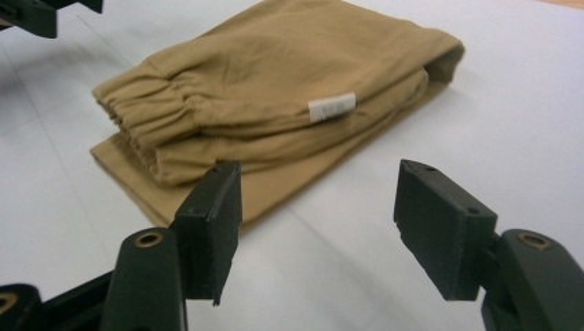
**What's the 3D distance the spot at (x=558, y=72) to the garment seen at (x=276, y=104), in millimetres?**
205

**What's the 3D distance the spot at (x=37, y=251) to the spot at (x=449, y=91), in millimetres?**
288

**What's the 3D distance the spot at (x=302, y=177) to the spot at (x=152, y=26), in millimetres?**
293

**What's the 3D distance the spot at (x=391, y=36) to the spot at (x=480, y=163), in millimetres?**
102

**How far off is the garment seen at (x=276, y=104) from whoever took this picture, in millimetres?**
176

**How far into the scene is the spot at (x=449, y=91), counting from the camera, in millimetres?**
215

